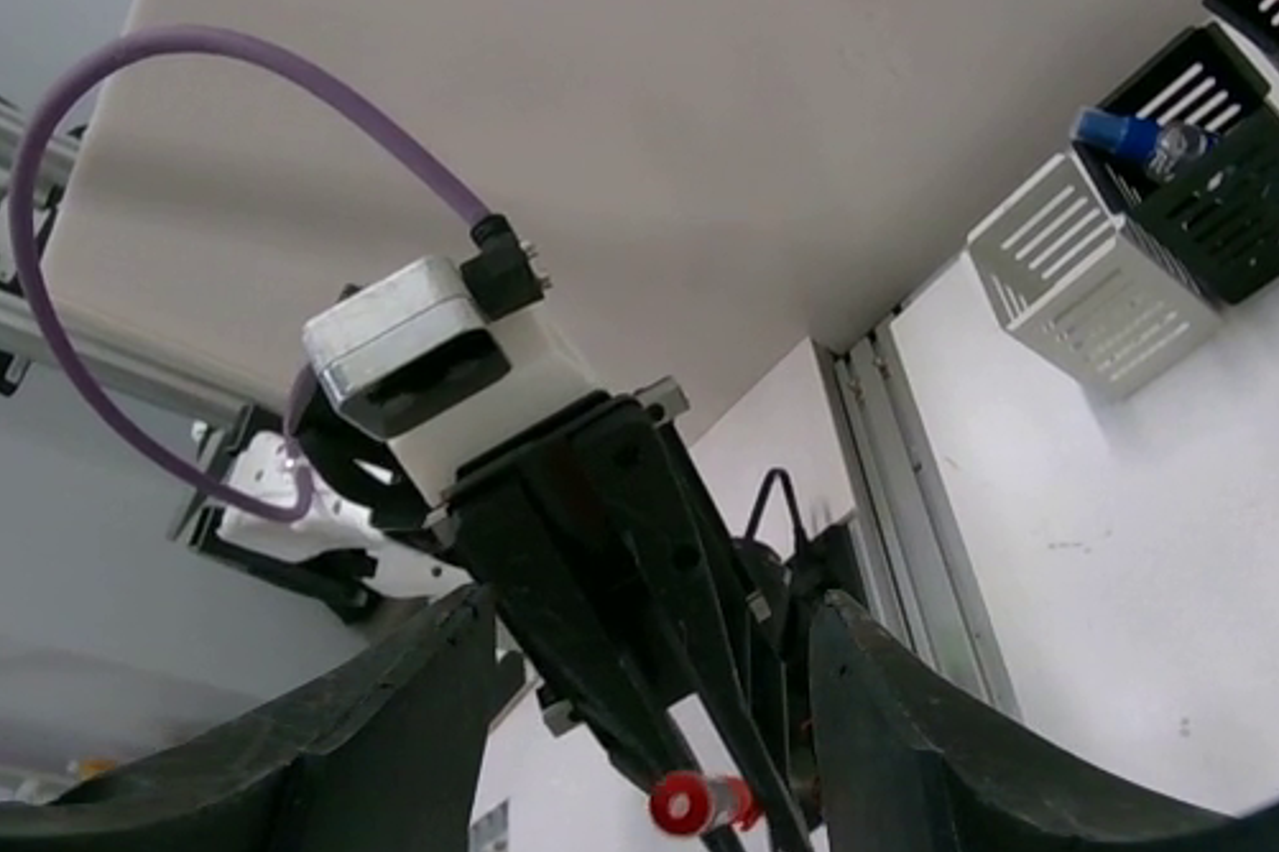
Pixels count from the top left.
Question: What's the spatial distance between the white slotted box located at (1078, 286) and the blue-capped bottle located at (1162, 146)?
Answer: 9 cm

